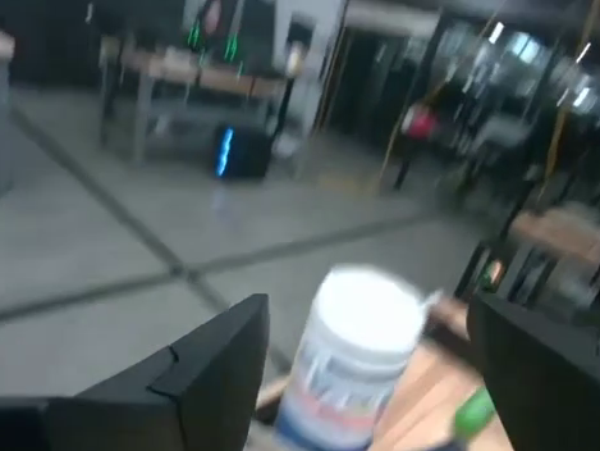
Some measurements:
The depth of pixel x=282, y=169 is 4.39 meters.
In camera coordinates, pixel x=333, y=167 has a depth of 4.72 meters.
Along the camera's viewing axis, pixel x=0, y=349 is 1.48 meters out.
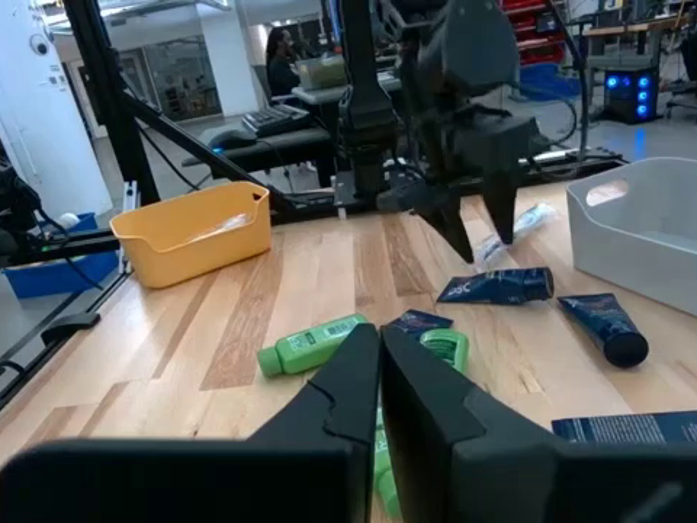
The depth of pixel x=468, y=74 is 0.37 meters.
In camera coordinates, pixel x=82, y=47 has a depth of 0.64 meters.
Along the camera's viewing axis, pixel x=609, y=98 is 3.94 meters out.
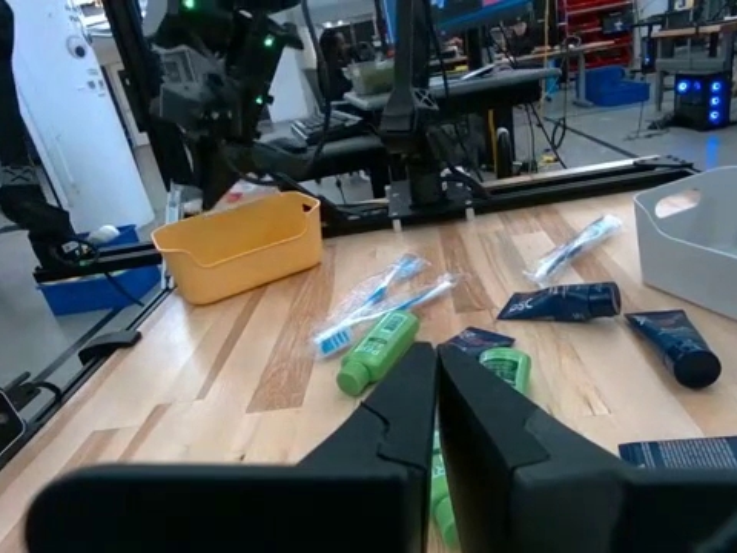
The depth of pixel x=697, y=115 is 3.68 meters.
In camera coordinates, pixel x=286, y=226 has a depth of 0.72 meters.
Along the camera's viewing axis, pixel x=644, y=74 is 4.19 meters out.
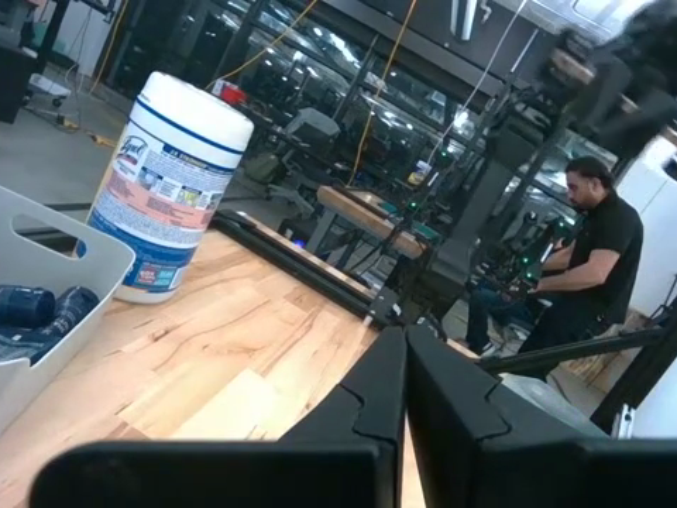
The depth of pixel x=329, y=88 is 4.19 meters.
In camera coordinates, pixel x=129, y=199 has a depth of 0.41 meters.
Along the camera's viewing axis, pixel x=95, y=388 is 0.35 meters out.
